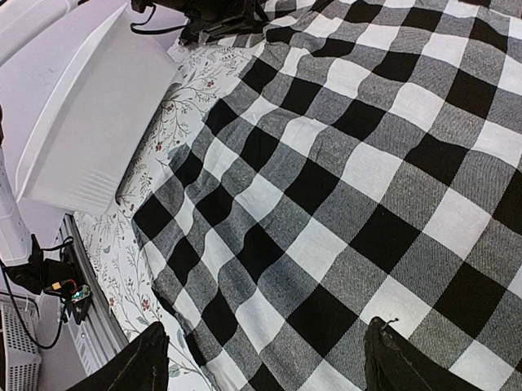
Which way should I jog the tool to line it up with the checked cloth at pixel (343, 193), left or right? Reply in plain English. With respect to the fingers, the checked cloth is located on the right.
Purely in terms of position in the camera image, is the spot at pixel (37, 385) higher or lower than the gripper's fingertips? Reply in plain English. The spot at pixel (37, 385) is lower in the camera image.
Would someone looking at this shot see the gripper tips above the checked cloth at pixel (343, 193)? No.
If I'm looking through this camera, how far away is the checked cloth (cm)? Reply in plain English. The range from the camera to the checked cloth is 22 cm.
